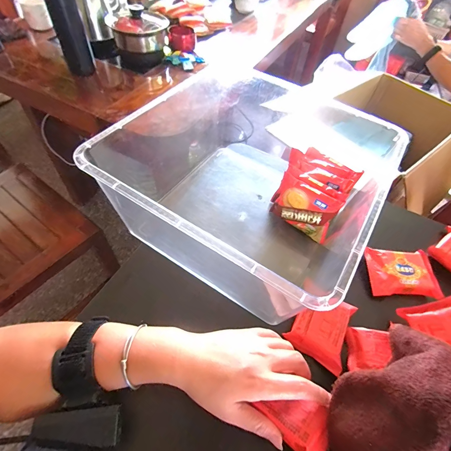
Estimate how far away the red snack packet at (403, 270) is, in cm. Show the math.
Edges: (365, 249), (443, 296)
True span ≈ 12.9 cm
Apparent span = √((443 − 365)² + (296 − 249)²) = 91 px
Focal length ≈ 280 px
Distance = focal length × true span ÷ apparent span = 280 × 12.9 ÷ 91 = 39.7 cm
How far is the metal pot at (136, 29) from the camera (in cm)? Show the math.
Edges: (104, 21), (169, 21)
True span ≈ 19.1 cm
Apparent span = 169 − 104 = 65 px
Distance = focal length × true span ÷ apparent span = 280 × 19.1 ÷ 65 = 82.3 cm
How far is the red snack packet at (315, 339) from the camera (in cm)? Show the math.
Edges: (282, 334), (340, 373)
True span ≈ 8.6 cm
Apparent span = √((340 − 282)² + (373 − 334)²) = 70 px
Distance = focal length × true span ÷ apparent span = 280 × 8.6 ÷ 70 = 34.4 cm
